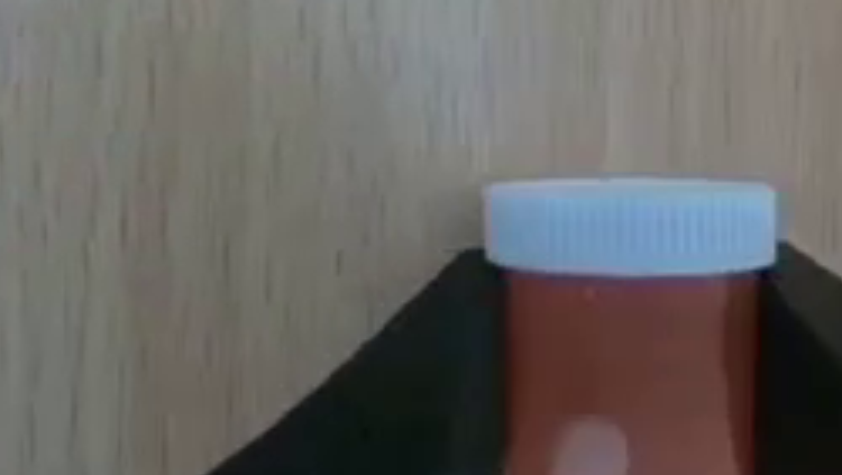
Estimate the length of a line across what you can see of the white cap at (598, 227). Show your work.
Actual size ≈ 2.5 cm
Opposite edges: (483, 227), (776, 227)
Size in the image = 776 - 483 = 293 px
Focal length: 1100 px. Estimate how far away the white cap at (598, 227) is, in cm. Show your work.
Depth = focal length × actual size / size in the image = 1100 × 2.5 / 293 = 9.4 cm
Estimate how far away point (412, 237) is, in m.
0.108
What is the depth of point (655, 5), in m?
0.115
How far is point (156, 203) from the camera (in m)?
0.103
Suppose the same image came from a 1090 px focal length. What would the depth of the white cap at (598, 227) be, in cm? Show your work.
Depth = focal length × actual size / size in the image = 1090 × 2.5 / 293 = 9.3 cm
